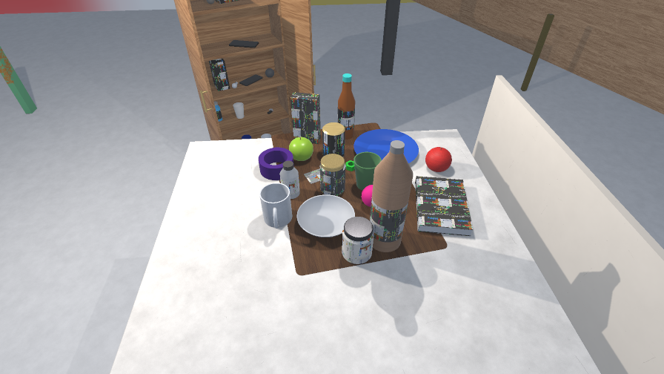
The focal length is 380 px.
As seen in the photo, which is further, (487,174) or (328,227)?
(487,174)

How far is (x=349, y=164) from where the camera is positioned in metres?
1.239

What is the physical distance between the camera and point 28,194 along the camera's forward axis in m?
2.293

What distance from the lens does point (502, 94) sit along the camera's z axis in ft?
4.116

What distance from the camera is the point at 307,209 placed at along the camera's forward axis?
1.072 metres

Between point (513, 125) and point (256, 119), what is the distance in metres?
1.658

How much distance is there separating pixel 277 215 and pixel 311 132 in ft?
1.333

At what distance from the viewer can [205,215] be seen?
3.539 feet

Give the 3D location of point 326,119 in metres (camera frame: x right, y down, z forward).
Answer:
(-0.043, -0.519, 2.911)

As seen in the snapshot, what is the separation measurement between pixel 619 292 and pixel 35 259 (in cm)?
241.6

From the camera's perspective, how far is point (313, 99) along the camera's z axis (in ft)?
4.013

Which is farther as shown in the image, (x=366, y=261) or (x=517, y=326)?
(x=366, y=261)

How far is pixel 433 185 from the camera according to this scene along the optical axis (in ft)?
3.723

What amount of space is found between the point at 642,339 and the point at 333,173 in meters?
0.779

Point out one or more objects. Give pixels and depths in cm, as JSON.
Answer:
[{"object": "book", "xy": [442, 206], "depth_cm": 106.7}, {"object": "cup", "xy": [364, 173], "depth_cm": 109.6}, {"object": "jar", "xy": [357, 240], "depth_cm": 88.7}, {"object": "bottle", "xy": [390, 198], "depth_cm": 85.0}]

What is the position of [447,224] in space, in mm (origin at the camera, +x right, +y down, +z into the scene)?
(311, 101, 1016)

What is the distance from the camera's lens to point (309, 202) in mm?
1079
